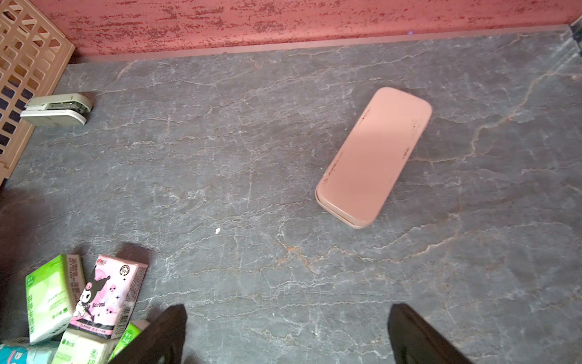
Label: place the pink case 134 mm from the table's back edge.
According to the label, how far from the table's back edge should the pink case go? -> The label says it should go 134 mm from the table's back edge.
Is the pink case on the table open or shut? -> The pink case is shut.
What's the distance from my viewpoint to the pocket tissues at pixel (100, 299)? No need to be exact. Reply in plain English. -> It's 24 cm away.
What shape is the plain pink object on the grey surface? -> A long rectangle with rounded corners
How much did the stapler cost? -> The photo doesn't show what the stapler cost, so I can't tell.
